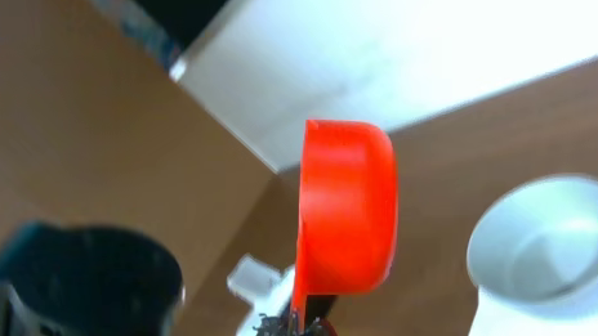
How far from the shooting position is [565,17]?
0.540m

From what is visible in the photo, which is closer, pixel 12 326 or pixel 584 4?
pixel 12 326

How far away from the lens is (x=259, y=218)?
1.005 meters

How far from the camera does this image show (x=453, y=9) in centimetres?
60.6

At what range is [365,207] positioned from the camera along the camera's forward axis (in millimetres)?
95

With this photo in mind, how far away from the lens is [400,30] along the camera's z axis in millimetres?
670

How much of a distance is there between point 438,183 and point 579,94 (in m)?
0.205

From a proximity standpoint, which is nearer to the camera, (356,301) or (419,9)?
(356,301)

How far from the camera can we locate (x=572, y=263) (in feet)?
1.074

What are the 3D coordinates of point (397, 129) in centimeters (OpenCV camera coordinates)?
(19.2, -7.5, 81.6)

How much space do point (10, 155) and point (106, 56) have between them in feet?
1.002

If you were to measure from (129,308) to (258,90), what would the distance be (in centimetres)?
84.2

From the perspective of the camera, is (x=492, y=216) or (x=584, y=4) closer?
(x=492, y=216)

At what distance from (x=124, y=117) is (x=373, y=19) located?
0.615 metres

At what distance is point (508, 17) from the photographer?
575 mm

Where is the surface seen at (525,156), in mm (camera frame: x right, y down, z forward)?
(281, -14, 514)

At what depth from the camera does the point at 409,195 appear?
0.636 meters

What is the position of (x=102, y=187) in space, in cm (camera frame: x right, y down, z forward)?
(-43.0, 4.3, 91.8)

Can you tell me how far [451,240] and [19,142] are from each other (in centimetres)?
83.7

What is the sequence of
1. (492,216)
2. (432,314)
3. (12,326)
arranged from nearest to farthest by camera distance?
1. (12,326)
2. (492,216)
3. (432,314)

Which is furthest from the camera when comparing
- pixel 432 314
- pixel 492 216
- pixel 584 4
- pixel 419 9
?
pixel 419 9

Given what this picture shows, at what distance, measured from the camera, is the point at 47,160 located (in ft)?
2.849

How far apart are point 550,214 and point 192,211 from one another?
82.2cm
